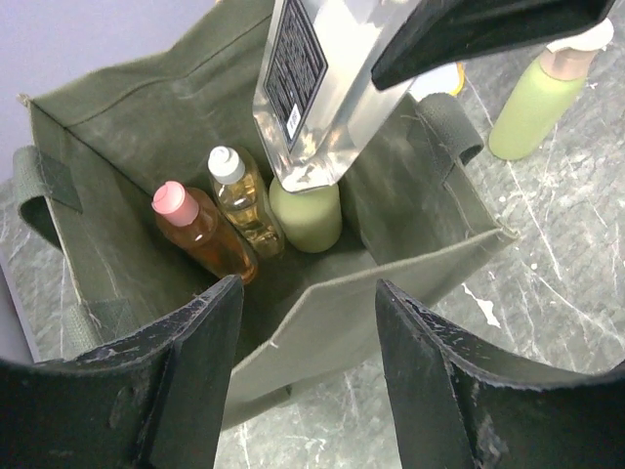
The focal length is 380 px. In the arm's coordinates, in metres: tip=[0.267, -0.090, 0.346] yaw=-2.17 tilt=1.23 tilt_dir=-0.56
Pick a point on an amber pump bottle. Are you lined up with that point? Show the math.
Amber pump bottle: at (189, 220)
Going straight down, the gripper lands at: (327, 312)
Offset right in the picture ≈ -0.130 m
Offset up in the picture ≈ 0.099 m
Picture right, in the arm's axes = (cos(yaw), sin(yaw)) = (cos(-2.17), sin(-2.17)) = (-0.564, -0.826)
Picture up, in the arm's axes = (-sin(yaw), cos(yaw)) = (0.826, -0.564)
Move = offset right · picture right + offset up · picture up = -0.130 · (-0.564, -0.826) + 0.099 · (0.826, -0.564) = (0.155, 0.052) m
Target = tip + move = (0.267, -0.090) + (0.155, 0.052) = (0.422, -0.038) m
Length of the move = √(0.155² + 0.052²) = 0.163 m
Lined up (within 0.02 m)? 0.163 ≥ 0.02, so no
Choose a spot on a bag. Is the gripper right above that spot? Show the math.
Bag: at (135, 126)
Going straight down, the gripper lands at: (327, 312)
Offset right in the picture ≈ -0.158 m
Offset up in the picture ≈ 0.156 m
Picture right, in the arm's axes = (cos(yaw), sin(yaw)) = (cos(-2.17), sin(-2.17)) = (-0.564, -0.826)
Picture up, in the arm's axes = (-sin(yaw), cos(yaw)) = (0.826, -0.564)
Move = offset right · picture right + offset up · picture up = -0.158 · (-0.564, -0.826) + 0.156 · (0.826, -0.564) = (0.218, 0.043) m
Target = tip + move = (0.267, -0.090) + (0.218, 0.043) = (0.485, -0.047) m
Length of the move = √(0.218² + 0.043²) = 0.222 m
Lined up (within 0.02 m)? 0.222 ≥ 0.02, so no
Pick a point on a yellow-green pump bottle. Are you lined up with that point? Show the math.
Yellow-green pump bottle: at (552, 82)
Going straight down, the gripper lands at: (327, 312)
Offset right in the picture ≈ 0.226 m
Offset up in the picture ≈ 0.257 m
Picture right, in the arm's axes = (cos(yaw), sin(yaw)) = (cos(-2.17), sin(-2.17)) = (-0.564, -0.826)
Picture up, in the arm's axes = (-sin(yaw), cos(yaw)) = (0.826, -0.564)
Move = offset right · picture right + offset up · picture up = 0.226 · (-0.564, -0.826) + 0.257 · (0.826, -0.564) = (0.085, -0.332) m
Target = tip + move = (0.267, -0.090) + (0.085, -0.332) = (0.352, -0.422) m
Length of the move = √(0.085² + (-0.332)²) = 0.343 m
Lined up (within 0.02 m)? 0.343 ≥ 0.02, so no
